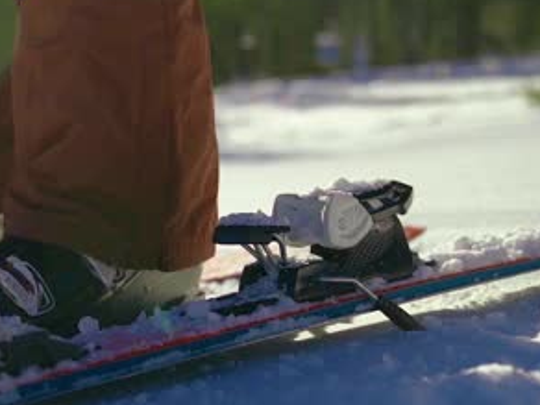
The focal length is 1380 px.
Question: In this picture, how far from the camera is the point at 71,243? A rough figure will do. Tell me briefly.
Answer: Around 1.2 m.

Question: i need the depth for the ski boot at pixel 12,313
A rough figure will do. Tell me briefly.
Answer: Roughly 1.2 m from the viewpoint.

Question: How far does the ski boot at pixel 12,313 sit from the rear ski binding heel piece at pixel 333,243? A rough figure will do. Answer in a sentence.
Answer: It's about 0.3 m.

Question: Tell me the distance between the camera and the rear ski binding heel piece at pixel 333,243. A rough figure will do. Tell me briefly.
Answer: About 1.3 m from the camera.

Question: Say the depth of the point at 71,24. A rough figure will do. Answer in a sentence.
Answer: The depth is 1.2 m.

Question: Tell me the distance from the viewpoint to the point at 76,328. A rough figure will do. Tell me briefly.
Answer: Close to 1.2 m.

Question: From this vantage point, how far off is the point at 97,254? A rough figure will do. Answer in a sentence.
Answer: I'd say 1.2 m.

